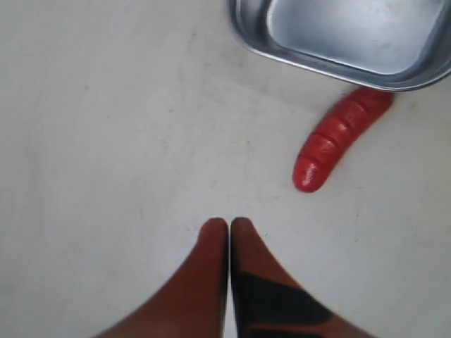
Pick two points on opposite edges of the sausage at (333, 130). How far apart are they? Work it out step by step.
Physical size ≈ 2.7 cm
Edge pixels: (321, 120), (350, 145)
Apparent size = √((350 − 321)² + (145 − 120)²) = 38 px
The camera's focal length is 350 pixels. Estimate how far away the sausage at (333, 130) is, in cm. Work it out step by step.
Depth = focal length × physical size ÷ apparent size = 350 × 2.7 ÷ 38 = 24.9 cm
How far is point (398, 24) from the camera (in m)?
0.250
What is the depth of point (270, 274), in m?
0.081
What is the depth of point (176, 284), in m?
0.077
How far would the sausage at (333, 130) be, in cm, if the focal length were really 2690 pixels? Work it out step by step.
Depth = focal length × physical size ÷ apparent size = 2690 × 2.7 ÷ 38 = 191.1 cm
